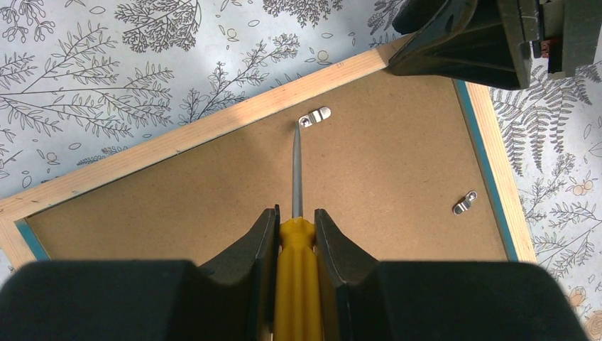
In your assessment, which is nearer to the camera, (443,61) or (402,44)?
(443,61)

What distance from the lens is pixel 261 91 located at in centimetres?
21.4

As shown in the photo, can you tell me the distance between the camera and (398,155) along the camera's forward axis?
0.731 ft

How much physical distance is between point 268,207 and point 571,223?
0.26 metres

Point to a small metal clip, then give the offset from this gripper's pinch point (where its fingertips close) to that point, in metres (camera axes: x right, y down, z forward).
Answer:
(314,116), offset (0.011, -0.058, 0.059)

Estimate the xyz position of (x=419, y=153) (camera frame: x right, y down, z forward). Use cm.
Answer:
(8.7, -1.5, 22.5)

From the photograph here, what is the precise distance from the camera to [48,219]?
20.3 centimetres

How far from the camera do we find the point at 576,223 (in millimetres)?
262

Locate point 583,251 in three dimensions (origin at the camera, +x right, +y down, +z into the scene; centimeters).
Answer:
(24.8, 6.9, 26.7)

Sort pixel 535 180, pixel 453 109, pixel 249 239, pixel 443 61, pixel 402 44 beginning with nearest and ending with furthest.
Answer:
pixel 249 239, pixel 443 61, pixel 402 44, pixel 453 109, pixel 535 180

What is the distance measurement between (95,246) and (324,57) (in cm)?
20.6

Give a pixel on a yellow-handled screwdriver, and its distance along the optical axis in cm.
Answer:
[297, 270], 10.0 cm

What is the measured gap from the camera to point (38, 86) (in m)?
0.20

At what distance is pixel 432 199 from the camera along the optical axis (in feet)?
0.76

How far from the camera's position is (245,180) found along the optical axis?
0.693 ft

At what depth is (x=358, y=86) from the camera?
0.21m

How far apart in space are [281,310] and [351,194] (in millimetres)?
141

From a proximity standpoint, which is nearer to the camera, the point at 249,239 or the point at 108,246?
the point at 249,239

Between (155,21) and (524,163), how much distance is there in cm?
29.9
